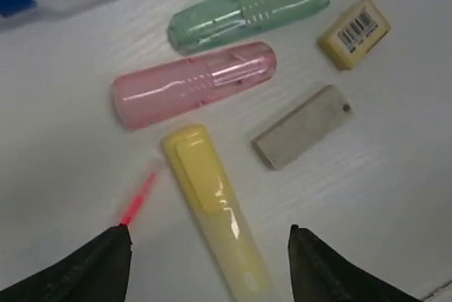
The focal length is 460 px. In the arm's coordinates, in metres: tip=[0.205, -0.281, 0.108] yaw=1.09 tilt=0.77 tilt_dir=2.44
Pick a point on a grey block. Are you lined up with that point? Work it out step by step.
Grey block: at (303, 127)
Spot straight below the gripper: (174, 191)
Error right in the image ≈ 0.068 m
Error up in the image ≈ 0.033 m
Image right, in the arm's axes = (cos(yaw), sin(yaw)) = (cos(1.09), sin(1.09)) = (0.462, 0.887)
Image up, in the arm's axes = (-sin(yaw), cos(yaw)) = (-0.887, 0.462)
Move = error right * image right + error up * image up = 0.068 * (0.462, 0.887) + 0.033 * (-0.887, 0.462) = (0.002, 0.076) m
New position = tip + move = (0.205, -0.281) + (0.002, 0.076) = (0.207, -0.205) m
Length of the move = sqrt(0.002^2 + 0.076^2) = 0.076 m
Lined up (within 0.02 m)? 0.076 >= 0.02, so no
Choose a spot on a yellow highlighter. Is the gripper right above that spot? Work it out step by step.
Yellow highlighter: at (215, 214)
Spot straight below the gripper: (174, 191)
Error right in the image ≈ 0.021 m
Error up in the image ≈ -0.012 m
Image right, in the arm's axes = (cos(yaw), sin(yaw)) = (cos(1.09), sin(1.09)) = (0.462, 0.887)
Image up, in the arm's axes = (-sin(yaw), cos(yaw)) = (-0.887, 0.462)
Move = error right * image right + error up * image up = 0.021 * (0.462, 0.887) + (-0.012) * (-0.887, 0.462) = (0.020, 0.013) m
New position = tip + move = (0.205, -0.281) + (0.020, 0.013) = (0.225, -0.268) m
Length of the move = sqrt(0.020^2 + 0.013^2) = 0.024 m
Lined up (within 0.02 m)? 0.024 >= 0.02, so no
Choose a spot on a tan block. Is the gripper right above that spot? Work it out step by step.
Tan block: at (356, 32)
Spot straight below the gripper: (174, 191)
Error right in the image ≈ 0.095 m
Error up in the image ≈ 0.083 m
Image right, in the arm's axes = (cos(yaw), sin(yaw)) = (cos(1.09), sin(1.09)) = (0.462, 0.887)
Image up, in the arm's axes = (-sin(yaw), cos(yaw)) = (-0.887, 0.462)
Move = error right * image right + error up * image up = 0.095 * (0.462, 0.887) + 0.083 * (-0.887, 0.462) = (-0.030, 0.123) m
New position = tip + move = (0.205, -0.281) + (-0.030, 0.123) = (0.175, -0.158) m
Length of the move = sqrt((-0.030)^2 + 0.123^2) = 0.127 m
Lined up (within 0.02 m)? 0.127 >= 0.02, so no
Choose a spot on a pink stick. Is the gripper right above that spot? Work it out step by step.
Pink stick: at (193, 82)
Spot straight below the gripper: (174, 191)
Error right in the image ≈ 0.008 m
Error up in the image ≈ 0.056 m
Image right, in the arm's axes = (cos(yaw), sin(yaw)) = (cos(1.09), sin(1.09)) = (0.462, 0.887)
Image up, in the arm's axes = (-sin(yaw), cos(yaw)) = (-0.887, 0.462)
Move = error right * image right + error up * image up = 0.008 * (0.462, 0.887) + 0.056 * (-0.887, 0.462) = (-0.046, 0.033) m
New position = tip + move = (0.205, -0.281) + (-0.046, 0.033) = (0.159, -0.248) m
Length of the move = sqrt((-0.046)^2 + 0.033^2) = 0.057 m
Lined up (within 0.02 m)? 0.057 >= 0.02, so no
